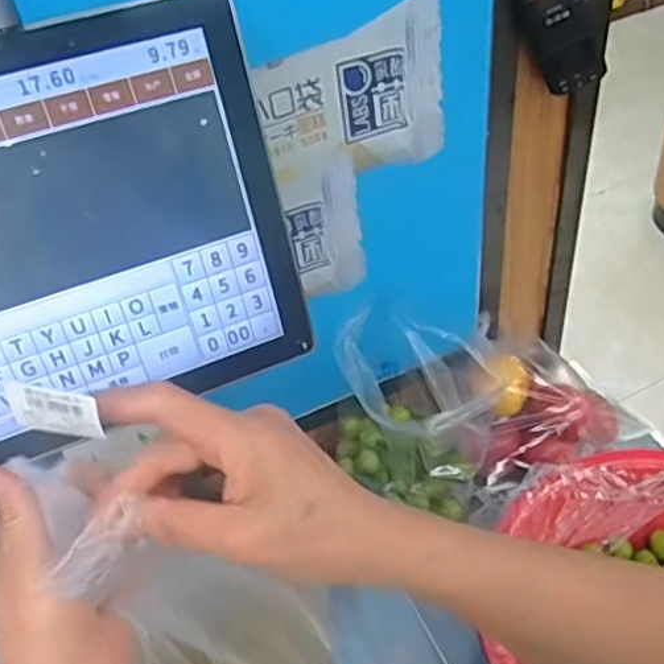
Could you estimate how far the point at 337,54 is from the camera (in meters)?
0.600

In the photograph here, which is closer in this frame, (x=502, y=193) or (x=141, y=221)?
(x=141, y=221)

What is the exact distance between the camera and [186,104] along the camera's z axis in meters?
0.492

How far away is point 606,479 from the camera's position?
2.418 feet

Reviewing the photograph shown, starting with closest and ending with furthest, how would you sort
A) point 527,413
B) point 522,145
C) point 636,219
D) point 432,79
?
point 432,79 → point 522,145 → point 527,413 → point 636,219

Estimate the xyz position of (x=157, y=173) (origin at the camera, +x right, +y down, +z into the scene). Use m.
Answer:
(-0.118, -0.107, 0.505)

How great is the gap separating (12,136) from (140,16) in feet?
0.353

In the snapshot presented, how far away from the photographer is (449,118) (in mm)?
685

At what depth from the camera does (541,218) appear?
83.2 centimetres

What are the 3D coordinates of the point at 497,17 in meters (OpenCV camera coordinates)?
(0.143, -0.273, 0.640)

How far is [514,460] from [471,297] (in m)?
0.186

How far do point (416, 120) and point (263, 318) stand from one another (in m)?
0.245

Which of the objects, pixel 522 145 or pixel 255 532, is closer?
pixel 255 532

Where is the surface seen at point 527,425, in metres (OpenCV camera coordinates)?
(0.218, 0.105, 0.827)

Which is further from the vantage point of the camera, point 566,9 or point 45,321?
point 566,9

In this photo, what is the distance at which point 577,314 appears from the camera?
88.85 inches

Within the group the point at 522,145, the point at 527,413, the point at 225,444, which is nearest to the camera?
the point at 225,444

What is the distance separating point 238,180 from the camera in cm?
52.1

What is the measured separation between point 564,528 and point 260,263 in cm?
41.5

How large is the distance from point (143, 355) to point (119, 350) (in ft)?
0.057

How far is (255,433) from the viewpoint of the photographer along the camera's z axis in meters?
0.321

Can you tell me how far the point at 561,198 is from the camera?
823 mm

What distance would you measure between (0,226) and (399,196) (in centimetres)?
37.1
